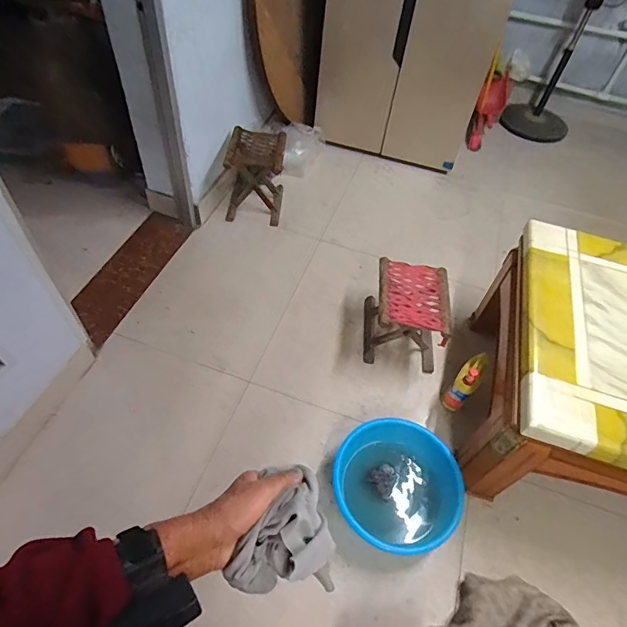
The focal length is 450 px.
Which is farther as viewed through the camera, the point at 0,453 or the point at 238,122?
the point at 238,122

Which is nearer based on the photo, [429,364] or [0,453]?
[0,453]

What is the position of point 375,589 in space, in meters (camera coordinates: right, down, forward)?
(0.175, 0.786, 1.271)

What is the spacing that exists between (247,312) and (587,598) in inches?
59.27

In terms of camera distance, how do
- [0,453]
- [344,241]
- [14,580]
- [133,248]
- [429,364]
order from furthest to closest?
[344,241], [133,248], [429,364], [0,453], [14,580]

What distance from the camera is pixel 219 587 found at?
1.208 metres

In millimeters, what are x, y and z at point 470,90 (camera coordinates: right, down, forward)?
(852, -1209, 2424)

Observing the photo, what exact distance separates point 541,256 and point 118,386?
154.2cm

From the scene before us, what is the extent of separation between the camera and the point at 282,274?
2053mm

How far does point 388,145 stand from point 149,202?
141.7 cm

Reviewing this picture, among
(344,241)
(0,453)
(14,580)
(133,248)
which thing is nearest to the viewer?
(14,580)

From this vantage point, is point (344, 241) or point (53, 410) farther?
point (344, 241)

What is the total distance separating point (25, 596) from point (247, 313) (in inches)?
63.21

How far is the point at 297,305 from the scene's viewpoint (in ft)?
6.403

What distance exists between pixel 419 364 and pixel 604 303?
0.665 metres

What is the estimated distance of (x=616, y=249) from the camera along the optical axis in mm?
1504

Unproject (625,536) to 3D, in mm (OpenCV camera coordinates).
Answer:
(986, 704, 1412)

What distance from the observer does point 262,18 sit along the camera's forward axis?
6.530 feet

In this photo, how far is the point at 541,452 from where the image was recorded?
3.755ft

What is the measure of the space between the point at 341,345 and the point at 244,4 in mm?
1510

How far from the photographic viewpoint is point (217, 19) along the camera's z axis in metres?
1.695

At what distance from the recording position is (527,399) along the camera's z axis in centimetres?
112.2

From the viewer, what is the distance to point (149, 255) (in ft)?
6.814
